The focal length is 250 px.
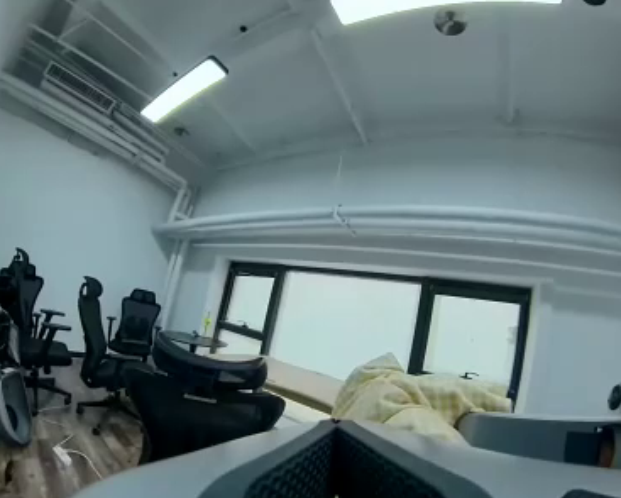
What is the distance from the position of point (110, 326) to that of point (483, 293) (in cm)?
422.6

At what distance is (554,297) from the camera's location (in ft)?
4.874

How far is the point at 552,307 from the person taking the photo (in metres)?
1.467

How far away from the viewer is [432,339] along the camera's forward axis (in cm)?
214.6

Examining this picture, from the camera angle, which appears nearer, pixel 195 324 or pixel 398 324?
pixel 398 324

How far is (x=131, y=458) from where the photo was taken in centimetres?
125.6

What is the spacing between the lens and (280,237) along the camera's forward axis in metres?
3.068

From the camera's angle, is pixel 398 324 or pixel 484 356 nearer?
pixel 484 356

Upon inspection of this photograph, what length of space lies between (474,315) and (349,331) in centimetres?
127.7

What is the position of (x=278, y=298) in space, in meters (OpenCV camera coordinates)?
(-0.414, 0.624, 3.187)

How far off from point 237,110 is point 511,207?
10.376 feet

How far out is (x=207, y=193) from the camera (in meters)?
4.138

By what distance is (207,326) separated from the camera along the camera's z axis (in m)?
3.315

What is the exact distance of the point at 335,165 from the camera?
2941 mm

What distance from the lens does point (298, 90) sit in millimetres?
2648

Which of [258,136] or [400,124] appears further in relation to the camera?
[258,136]

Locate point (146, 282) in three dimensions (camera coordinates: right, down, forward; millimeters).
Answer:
(-2550, 424, 3627)

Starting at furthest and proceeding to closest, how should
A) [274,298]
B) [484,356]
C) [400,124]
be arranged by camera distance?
[274,298] → [400,124] → [484,356]

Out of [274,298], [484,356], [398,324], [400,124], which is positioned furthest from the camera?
[274,298]

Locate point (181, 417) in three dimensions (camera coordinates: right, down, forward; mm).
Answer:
(-433, 524, 671)

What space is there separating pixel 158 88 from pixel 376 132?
269.0cm

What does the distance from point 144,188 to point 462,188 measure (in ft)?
13.767

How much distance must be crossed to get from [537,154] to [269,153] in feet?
10.328
